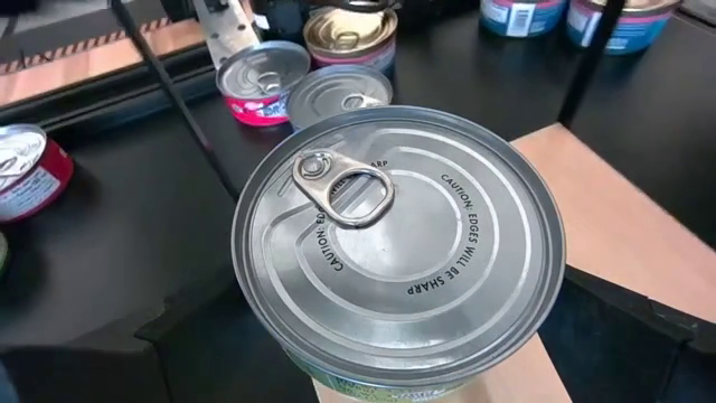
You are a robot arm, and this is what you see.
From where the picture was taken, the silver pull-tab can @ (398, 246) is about 3.5 inches away.
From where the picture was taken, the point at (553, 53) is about 13.6 inches away.
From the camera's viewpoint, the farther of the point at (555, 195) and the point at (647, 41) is the point at (647, 41).
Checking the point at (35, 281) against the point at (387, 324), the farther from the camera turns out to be the point at (35, 281).
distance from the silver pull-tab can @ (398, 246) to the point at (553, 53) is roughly 13.7 inches
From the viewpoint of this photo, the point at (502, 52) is 13.9 inches away.
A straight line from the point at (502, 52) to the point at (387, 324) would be 13.9 inches long.
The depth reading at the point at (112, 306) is 9.3 inches.
